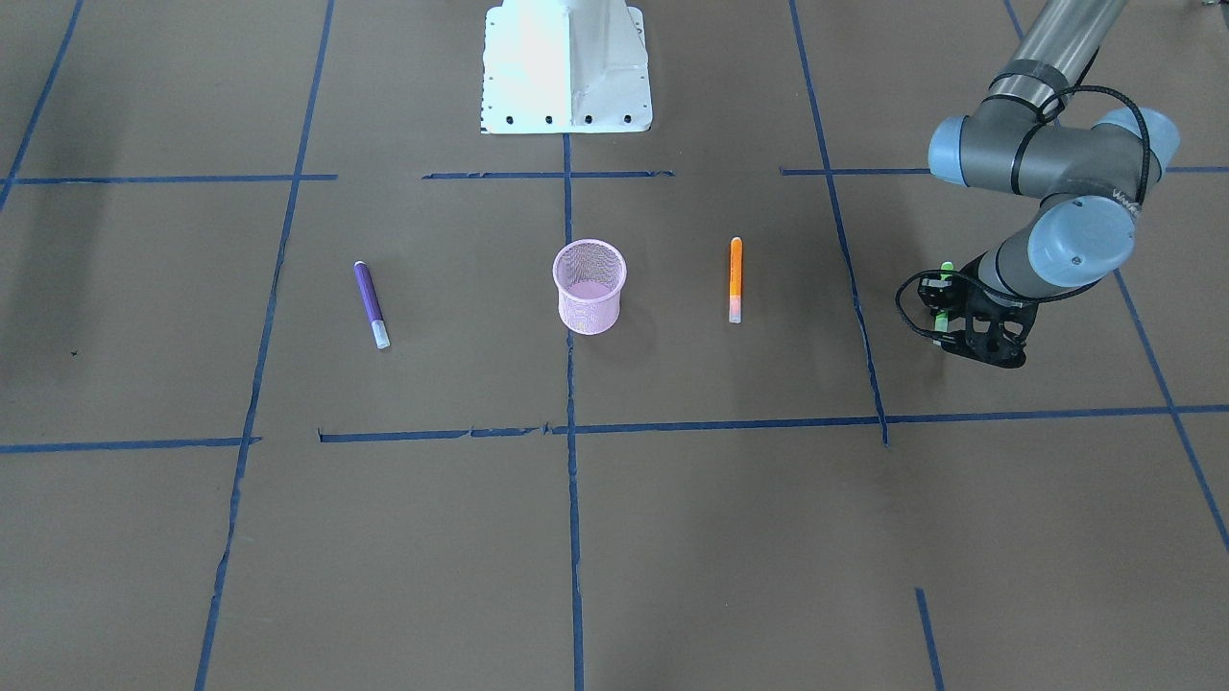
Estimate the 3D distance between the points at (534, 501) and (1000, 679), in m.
0.562
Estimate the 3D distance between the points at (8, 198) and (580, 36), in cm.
83.6
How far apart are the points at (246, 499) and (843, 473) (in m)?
0.723
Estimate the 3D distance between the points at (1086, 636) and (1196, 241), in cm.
65.1
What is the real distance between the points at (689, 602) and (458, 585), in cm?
26.5
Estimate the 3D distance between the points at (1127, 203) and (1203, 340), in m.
0.480
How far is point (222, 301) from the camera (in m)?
0.888
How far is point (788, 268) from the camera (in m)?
0.948
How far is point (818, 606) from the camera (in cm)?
76.2
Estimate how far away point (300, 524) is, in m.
0.777
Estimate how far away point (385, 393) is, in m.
0.846
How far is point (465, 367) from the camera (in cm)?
86.3
